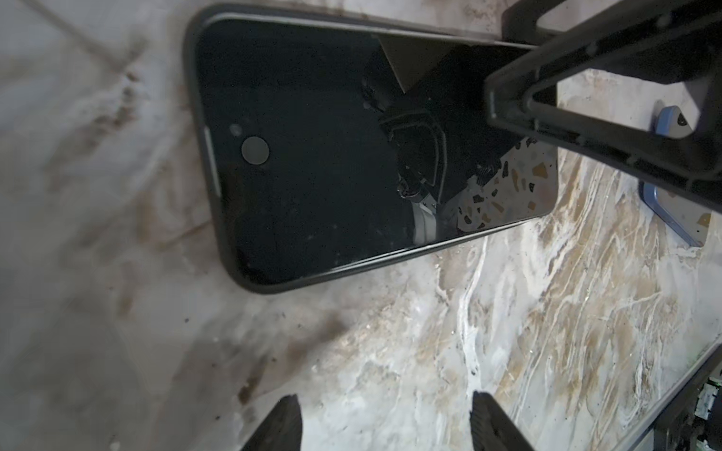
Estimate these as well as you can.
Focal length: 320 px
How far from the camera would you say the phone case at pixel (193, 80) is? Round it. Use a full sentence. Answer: The distance from the camera to the phone case at pixel (193, 80) is 9 cm.
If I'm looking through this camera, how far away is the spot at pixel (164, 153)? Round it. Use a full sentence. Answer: In camera coordinates, the spot at pixel (164, 153) has a depth of 9 cm.
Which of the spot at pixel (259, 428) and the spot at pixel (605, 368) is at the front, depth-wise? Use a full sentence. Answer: In the comparison between the spot at pixel (259, 428) and the spot at pixel (605, 368), the closer to the camera is the spot at pixel (259, 428).
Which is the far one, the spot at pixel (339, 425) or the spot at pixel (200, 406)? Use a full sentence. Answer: Looking at the spot at pixel (339, 425) and the spot at pixel (200, 406), the one further back is the spot at pixel (339, 425).
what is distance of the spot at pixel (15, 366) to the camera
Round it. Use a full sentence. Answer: The camera depth at the spot at pixel (15, 366) is 8 cm.
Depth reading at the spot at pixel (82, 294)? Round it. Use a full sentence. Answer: Along the camera's viewing axis, the spot at pixel (82, 294) is 9 cm out.
